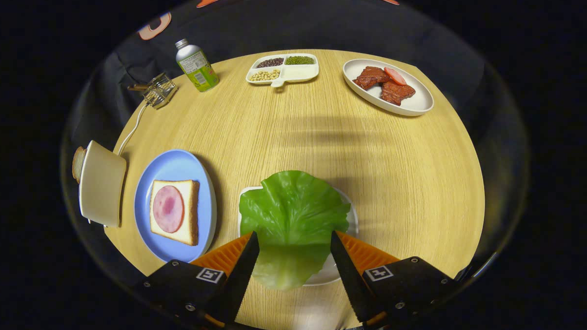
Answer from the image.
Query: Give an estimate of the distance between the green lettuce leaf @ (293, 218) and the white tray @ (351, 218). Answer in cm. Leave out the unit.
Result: 7.3
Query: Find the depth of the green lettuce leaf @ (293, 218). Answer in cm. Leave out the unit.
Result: 14.8
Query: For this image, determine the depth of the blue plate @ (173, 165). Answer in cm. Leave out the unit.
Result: 21.9
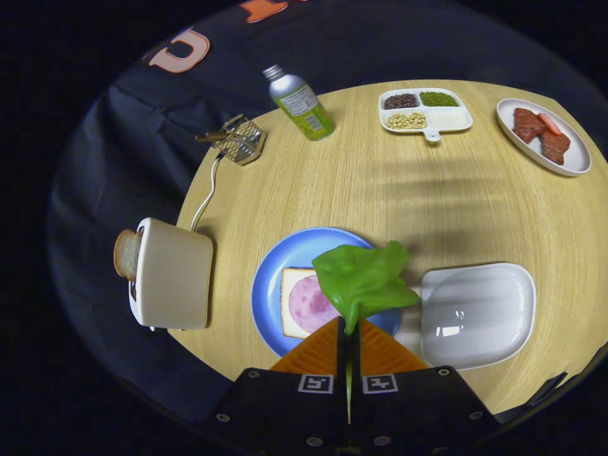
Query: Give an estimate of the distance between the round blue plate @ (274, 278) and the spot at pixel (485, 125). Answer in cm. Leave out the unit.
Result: 44.3
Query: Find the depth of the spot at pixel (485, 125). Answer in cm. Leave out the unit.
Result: 20.1
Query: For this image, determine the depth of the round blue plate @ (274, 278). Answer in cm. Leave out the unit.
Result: 28.7
